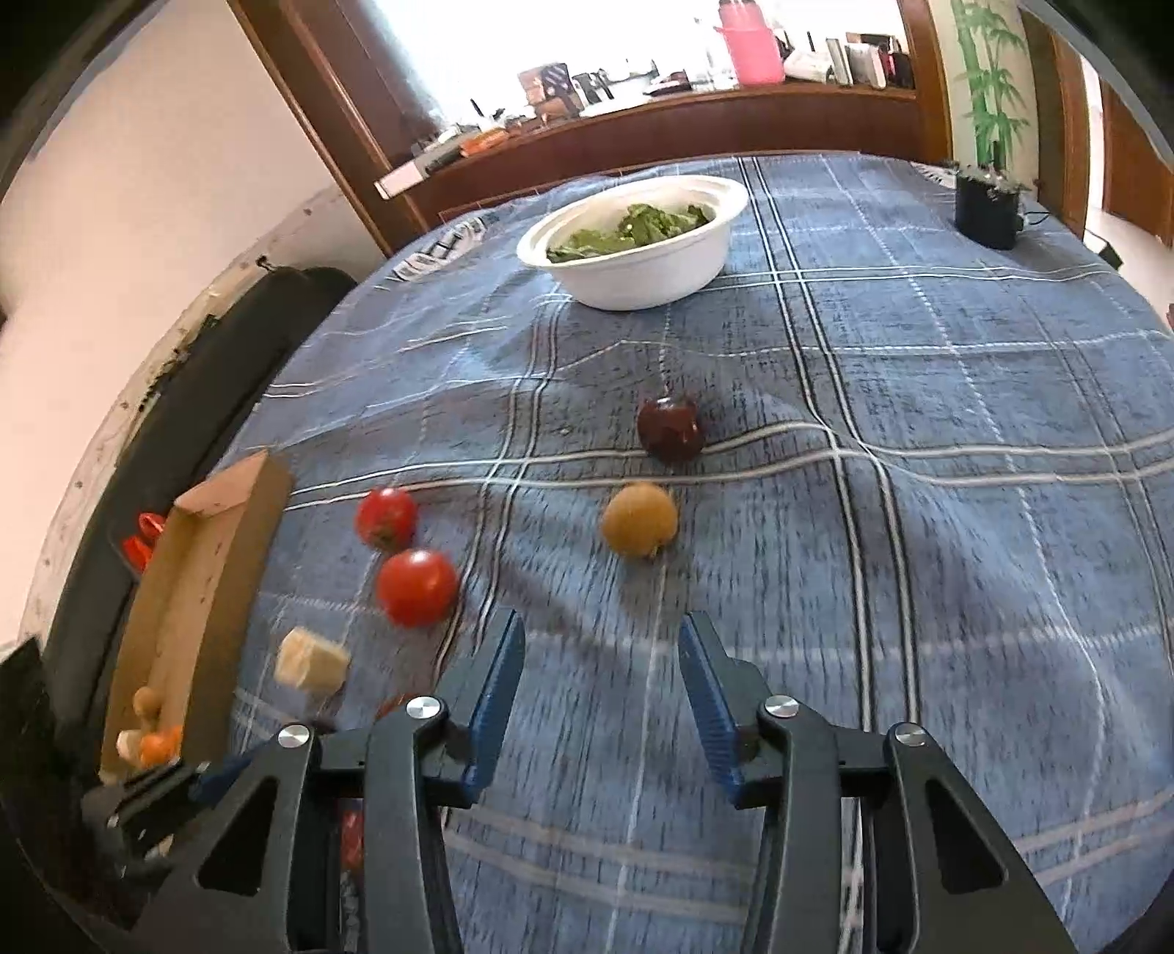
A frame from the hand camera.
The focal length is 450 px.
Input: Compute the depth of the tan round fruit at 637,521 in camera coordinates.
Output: About 6.1 in
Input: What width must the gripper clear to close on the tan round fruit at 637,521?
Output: About 1.1 in
